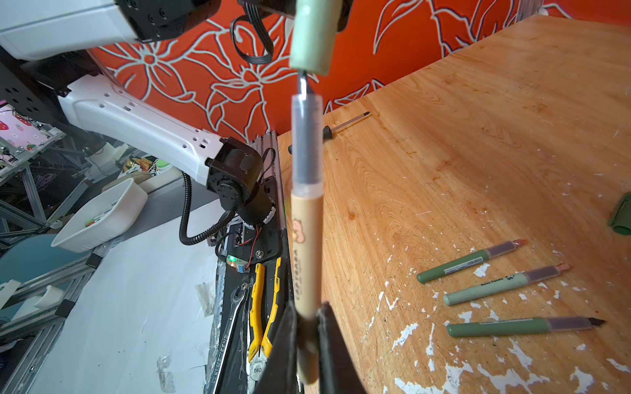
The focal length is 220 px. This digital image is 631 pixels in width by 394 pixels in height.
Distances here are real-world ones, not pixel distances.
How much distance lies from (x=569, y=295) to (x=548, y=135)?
23.1 centimetres

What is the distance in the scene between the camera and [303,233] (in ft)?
0.268

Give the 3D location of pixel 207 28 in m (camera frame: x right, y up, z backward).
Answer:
(-0.235, 0.353, -0.511)

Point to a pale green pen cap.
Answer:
(313, 34)

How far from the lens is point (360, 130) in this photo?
1.680ft

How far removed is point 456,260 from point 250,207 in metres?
0.306

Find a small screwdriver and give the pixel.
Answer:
(327, 133)

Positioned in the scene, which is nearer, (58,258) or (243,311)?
(243,311)

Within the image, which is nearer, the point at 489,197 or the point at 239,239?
the point at 489,197

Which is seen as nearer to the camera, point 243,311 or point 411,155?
point 243,311

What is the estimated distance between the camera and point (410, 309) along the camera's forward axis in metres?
0.253

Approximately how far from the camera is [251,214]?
0.394 metres

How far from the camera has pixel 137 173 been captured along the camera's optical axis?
68.8 cm

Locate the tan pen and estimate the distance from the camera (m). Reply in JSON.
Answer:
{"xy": [307, 239], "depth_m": 0.082}

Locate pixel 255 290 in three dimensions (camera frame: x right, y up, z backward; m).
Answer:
(-0.079, -0.135, -0.326)

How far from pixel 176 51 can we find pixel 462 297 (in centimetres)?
70.4

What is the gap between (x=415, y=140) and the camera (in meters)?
0.425

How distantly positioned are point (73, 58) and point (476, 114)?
24.42 inches

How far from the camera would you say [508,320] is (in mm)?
214

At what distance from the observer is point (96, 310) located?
0.451m
